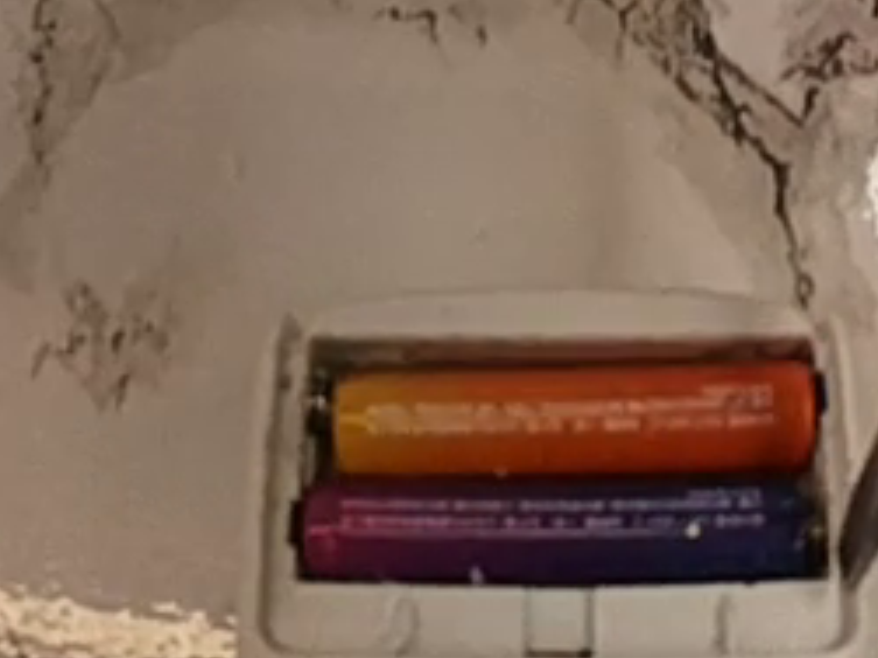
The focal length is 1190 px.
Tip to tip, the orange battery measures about 4 cm.
